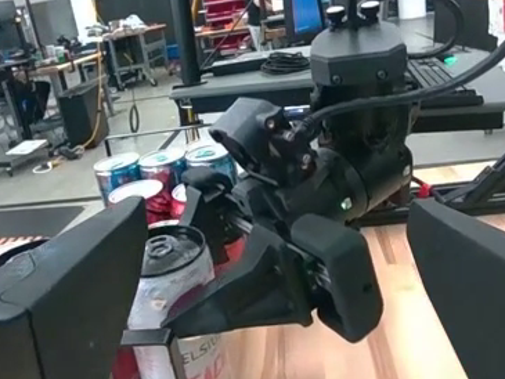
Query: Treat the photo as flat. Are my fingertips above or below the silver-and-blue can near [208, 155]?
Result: below
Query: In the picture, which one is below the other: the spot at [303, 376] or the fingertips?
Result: the spot at [303, 376]
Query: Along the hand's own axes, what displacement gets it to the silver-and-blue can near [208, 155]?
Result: left 0.044 metres / down 0.130 metres / forward 0.358 metres
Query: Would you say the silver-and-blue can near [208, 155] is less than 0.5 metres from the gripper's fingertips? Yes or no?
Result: yes
